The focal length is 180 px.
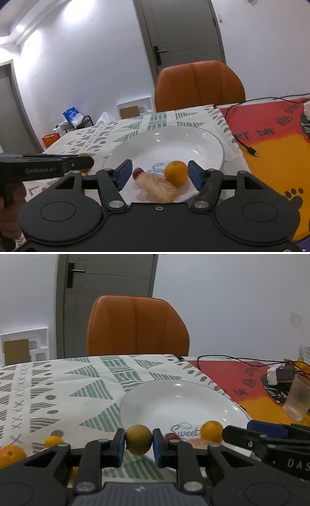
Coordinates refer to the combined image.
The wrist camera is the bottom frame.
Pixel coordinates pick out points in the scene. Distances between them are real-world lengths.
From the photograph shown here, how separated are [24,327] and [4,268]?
0.59 m

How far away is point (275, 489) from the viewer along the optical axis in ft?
0.15

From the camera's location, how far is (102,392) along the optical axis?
330mm

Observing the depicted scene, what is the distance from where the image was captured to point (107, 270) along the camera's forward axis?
136.8cm

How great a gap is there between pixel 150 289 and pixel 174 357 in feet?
4.45

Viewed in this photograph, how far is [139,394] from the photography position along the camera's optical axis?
0.968 ft

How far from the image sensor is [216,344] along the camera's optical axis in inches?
42.40

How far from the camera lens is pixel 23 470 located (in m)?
0.05

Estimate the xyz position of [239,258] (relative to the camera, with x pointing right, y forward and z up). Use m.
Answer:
(0.486, 0.774, 0.678)

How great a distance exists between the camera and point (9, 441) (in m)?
0.18

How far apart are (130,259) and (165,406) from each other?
159.3 centimetres

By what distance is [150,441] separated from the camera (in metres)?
0.14

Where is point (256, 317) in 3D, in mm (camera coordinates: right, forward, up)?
(521, 791, 319)

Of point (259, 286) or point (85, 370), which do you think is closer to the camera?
point (85, 370)

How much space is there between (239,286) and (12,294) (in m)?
1.66

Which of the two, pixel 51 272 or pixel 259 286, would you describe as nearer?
pixel 259 286

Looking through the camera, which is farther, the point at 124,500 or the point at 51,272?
the point at 51,272
